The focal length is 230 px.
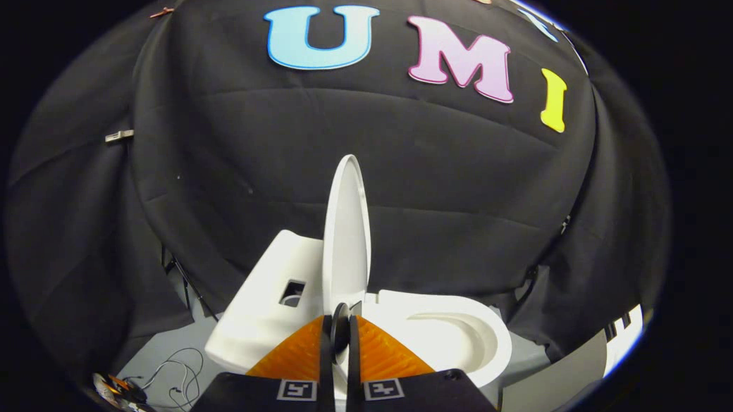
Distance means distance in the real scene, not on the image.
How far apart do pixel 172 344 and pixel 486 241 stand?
1891 millimetres

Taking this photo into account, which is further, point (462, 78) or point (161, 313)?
point (161, 313)

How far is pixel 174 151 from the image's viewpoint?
0.651 meters

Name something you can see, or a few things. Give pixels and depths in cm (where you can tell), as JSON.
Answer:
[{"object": "open toilet bowl", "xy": [448, 328], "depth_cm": 61.6}, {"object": "toilet lid", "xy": [346, 229]}, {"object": "black cloth wall", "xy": [448, 170], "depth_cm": 71.6}, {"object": "white tank", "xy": [268, 296], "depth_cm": 34.2}]

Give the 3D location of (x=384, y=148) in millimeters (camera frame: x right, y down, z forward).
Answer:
(58, -205, 681)

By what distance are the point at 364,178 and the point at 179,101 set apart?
809 millimetres

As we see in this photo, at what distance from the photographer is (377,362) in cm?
8.2

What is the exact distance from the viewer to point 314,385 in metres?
0.057

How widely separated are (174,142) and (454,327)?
4.347ft

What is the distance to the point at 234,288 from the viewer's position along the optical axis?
1008mm

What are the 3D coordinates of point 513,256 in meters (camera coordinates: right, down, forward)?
(0.728, 0.257, 0.910)

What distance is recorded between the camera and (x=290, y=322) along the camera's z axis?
300mm

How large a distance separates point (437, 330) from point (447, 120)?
0.765 meters

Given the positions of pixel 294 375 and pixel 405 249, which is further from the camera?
pixel 405 249

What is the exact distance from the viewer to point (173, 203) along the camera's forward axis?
2.500 ft

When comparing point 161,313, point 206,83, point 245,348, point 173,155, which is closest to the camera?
point 245,348

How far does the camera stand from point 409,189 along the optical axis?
0.750m

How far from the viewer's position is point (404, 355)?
0.087m
